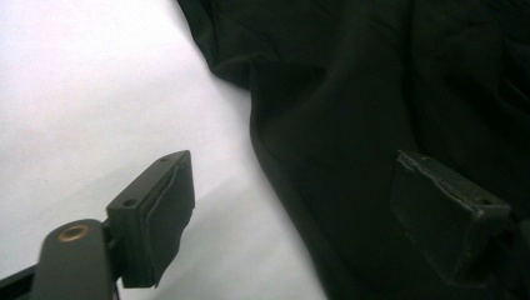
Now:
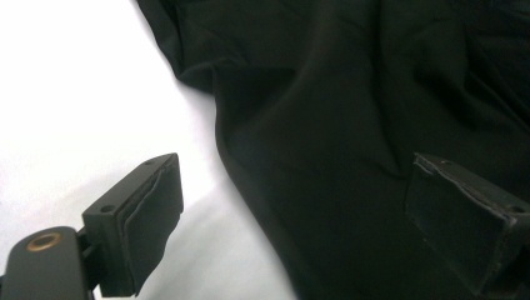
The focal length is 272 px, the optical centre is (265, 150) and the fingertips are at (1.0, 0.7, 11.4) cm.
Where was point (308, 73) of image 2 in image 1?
[338, 71]
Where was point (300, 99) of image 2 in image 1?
[331, 97]
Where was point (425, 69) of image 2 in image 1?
[458, 73]
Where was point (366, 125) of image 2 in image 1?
[396, 128]
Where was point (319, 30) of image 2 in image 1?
[351, 31]
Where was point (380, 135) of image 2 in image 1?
[409, 139]
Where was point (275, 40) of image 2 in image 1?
[307, 39]
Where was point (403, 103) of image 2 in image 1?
[432, 108]
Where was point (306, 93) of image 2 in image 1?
[337, 92]
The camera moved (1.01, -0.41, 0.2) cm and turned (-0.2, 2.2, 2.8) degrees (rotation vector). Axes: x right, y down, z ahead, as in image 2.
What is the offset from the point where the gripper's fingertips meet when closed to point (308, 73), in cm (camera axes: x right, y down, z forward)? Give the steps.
Same point in image 1: (338, 71)
Lens distortion: small
Corrected for the turn = (338, 71) rotated by (0.2, -2.2, -2.8) degrees = (323, 68)
Parallax in x = 323 - 308 = 15 px
Pixels from centre = 323 - 265 = 58 px
Depth = (focal length * move right - pixels from centre * move ahead) / parallax = (272 * 1.01 - 58 * 0.2) / 15 = (274.72 - 11.6) / 15 = 263.12 / 15 = 17.5 cm
Right of the camera = (x - centre x) * depth / focal length = (308 - 265) * 17.5 / 272 = 2.8 cm
Down from the camera = (y - centre y) * depth / focal length = (73 - 150) * 17.5 / 272 = -5.0 cm
From the fingertips = (right, down, depth) - fingertips = (2.8, -5.0, 17.5) - (1.0, 0.7, 11.4) = (1.8, -5.7, 6.1) cm
Between the fingers? no
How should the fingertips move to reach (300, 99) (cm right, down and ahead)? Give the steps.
Same point in image 1: (331, 97)
Lens distortion: small
Corrected for the turn = (331, 97) rotated by (0.2, -2.2, -2.8) degrees = (317, 94)
Parallax in x = 317 - 300 = 17 px
Pixels from centre = 317 - 265 = 52 px
Depth = (focal length * move right - pixels from centre * move ahead) / parallax = (272 * 1.01 - 52 * 0.2) / 17 = (274.72 - 10.4) / 17 = 264.32 / 17 = 15.5 cm
Right of the camera = (x - centre x) * depth / focal length = (300 - 265) * 15.5 / 272 = 2.0 cm
Down from the camera = (y - centre y) * depth / focal length = (99 - 150) * 15.5 / 272 = -2.9 cm
From the fingertips = (right, down, depth) - fingertips = (2.0, -2.9, 15.5) - (1.0, 0.7, 11.4) = (1.0, -3.6, 4.1) cm
Between the fingers? no
